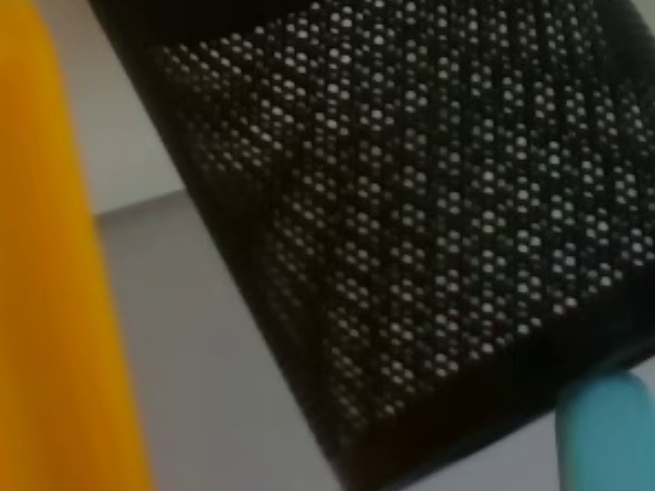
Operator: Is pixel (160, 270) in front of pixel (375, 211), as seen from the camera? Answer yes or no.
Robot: no
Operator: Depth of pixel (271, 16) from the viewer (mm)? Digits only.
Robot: 201
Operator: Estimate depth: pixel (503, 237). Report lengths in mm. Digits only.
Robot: 187
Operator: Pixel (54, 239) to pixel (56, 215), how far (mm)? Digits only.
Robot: 2
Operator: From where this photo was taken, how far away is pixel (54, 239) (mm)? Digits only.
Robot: 111
